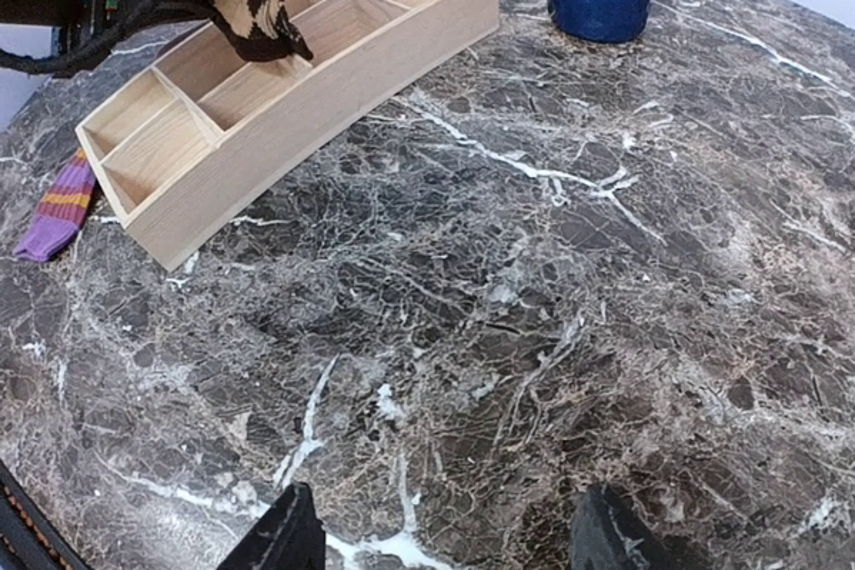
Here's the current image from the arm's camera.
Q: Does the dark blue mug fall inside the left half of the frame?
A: No
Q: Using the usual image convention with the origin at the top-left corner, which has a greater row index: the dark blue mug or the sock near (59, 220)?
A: The sock
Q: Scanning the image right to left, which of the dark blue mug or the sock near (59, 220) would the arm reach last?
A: The sock
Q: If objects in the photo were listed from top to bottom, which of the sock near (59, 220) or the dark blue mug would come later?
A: The sock
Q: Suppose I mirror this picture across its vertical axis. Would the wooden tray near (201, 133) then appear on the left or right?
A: Right
